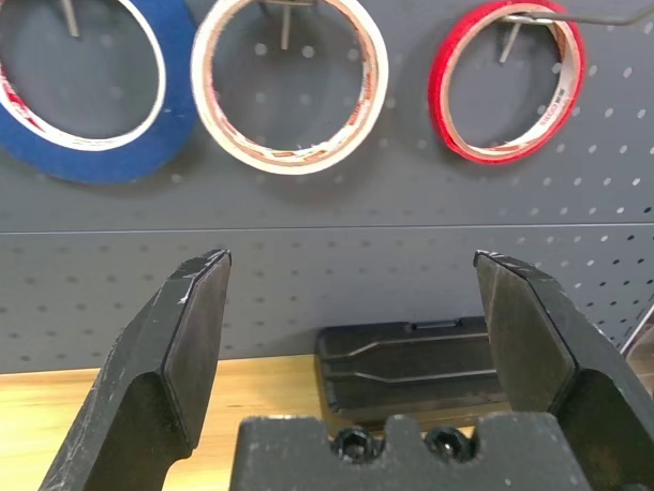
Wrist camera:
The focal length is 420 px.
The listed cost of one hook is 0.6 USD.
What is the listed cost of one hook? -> The listed cost of one hook is 0.6 USD.
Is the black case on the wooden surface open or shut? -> The black case appears to be shut.
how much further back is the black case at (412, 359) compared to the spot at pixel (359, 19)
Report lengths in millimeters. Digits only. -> 115
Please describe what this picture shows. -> The picture shows a robot gripper's dark jaws facing a grey pegboard hung with three rolls of tape, with a black case resting on a wooden surface below.
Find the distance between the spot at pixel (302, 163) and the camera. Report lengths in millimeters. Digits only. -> 218
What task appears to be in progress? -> Possibly reaching toward a workbench
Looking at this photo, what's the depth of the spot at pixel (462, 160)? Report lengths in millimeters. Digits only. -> 270
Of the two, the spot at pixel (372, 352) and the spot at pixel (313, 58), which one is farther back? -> spot at pixel (372, 352)
